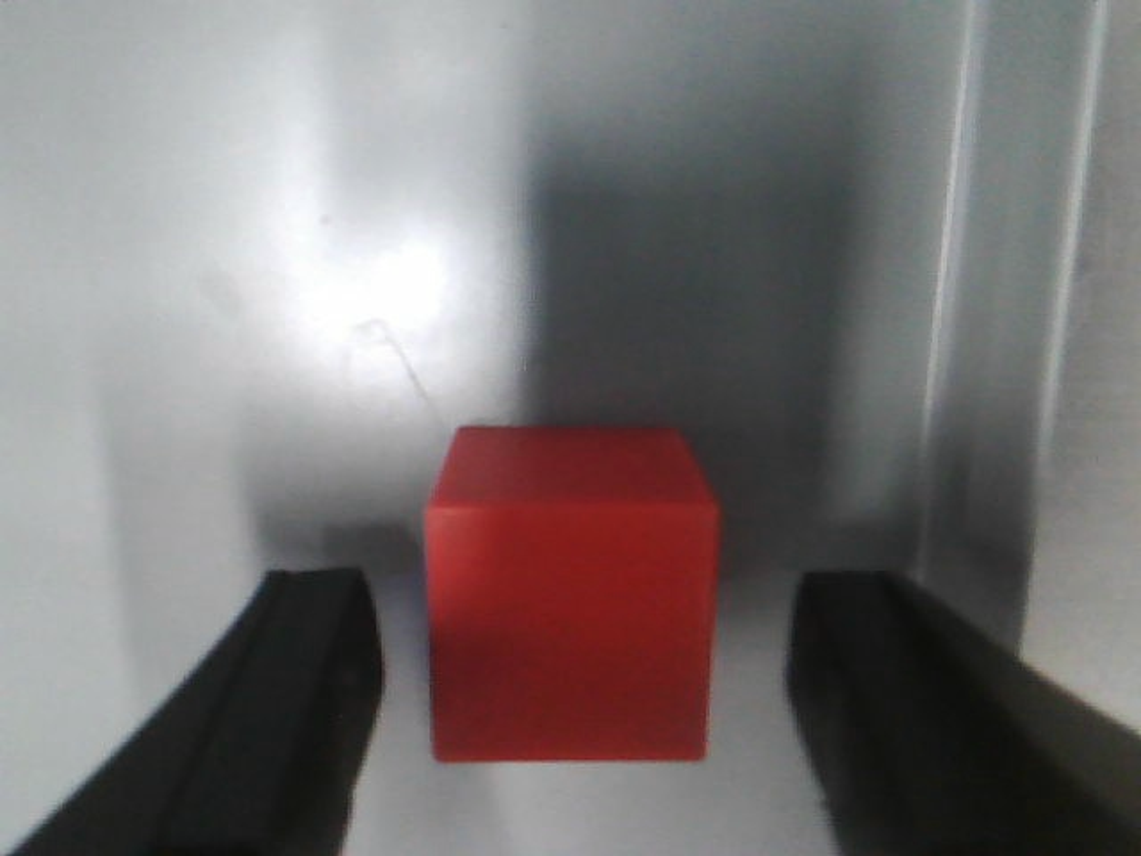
**Does the red block at column 573, row 535 surpass 10 mm in width?**
yes

